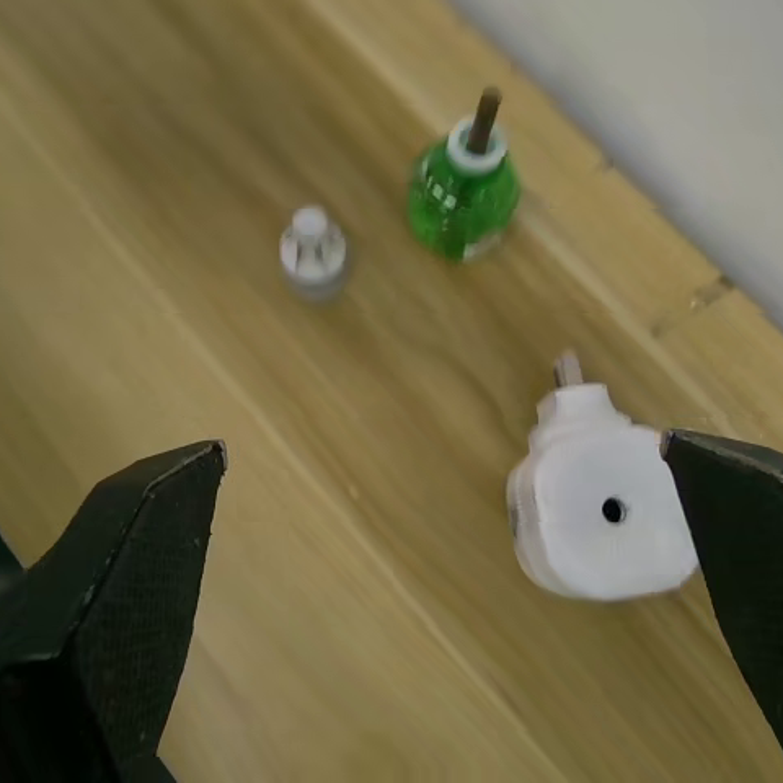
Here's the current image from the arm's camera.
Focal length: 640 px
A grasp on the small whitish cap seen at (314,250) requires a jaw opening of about 3 cm.
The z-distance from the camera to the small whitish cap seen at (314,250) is 25 cm.
